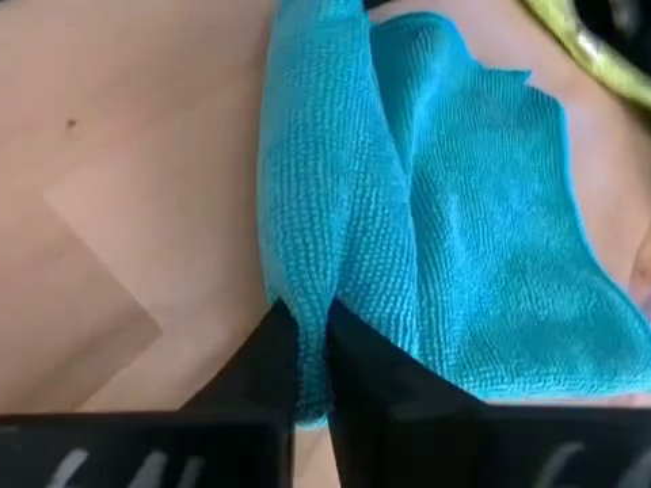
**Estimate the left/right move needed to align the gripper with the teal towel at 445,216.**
Maybe 2.1 in right.

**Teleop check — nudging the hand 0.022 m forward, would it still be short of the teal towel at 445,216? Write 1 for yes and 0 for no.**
1

